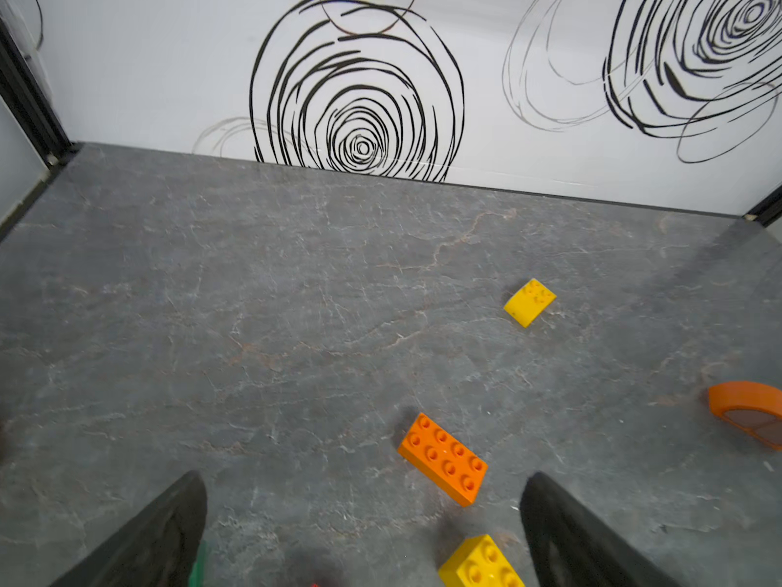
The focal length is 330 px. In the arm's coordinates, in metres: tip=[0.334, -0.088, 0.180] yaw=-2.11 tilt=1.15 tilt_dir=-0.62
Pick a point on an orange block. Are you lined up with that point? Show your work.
Orange block: at (432, 449)
Where the gripper would land if it went straight down: (324, 537)
Gap right in the picture ~ 0.079 m
Gap up in the picture ~ 0.053 m
Picture right, in the arm's axes = (cos(yaw), sin(yaw)) = (cos(-2.11), sin(-2.11)) = (-0.513, -0.858)
Picture up, in the arm's axes = (-sin(yaw), cos(yaw)) = (0.858, -0.513)
Move = gap right * picture right + gap up * picture up = 0.079 * (-0.513, -0.858) + 0.053 * (0.858, -0.513) = (0.005, -0.095) m
New position = tip + move = (0.334, -0.088) + (0.005, -0.095) = (0.339, -0.183) m
Distance to move = sqrt(0.005**2 + (-0.095)**2) = 0.095 m
Lined up (within 0.02 m)? 0.095 >= 0.02, so no
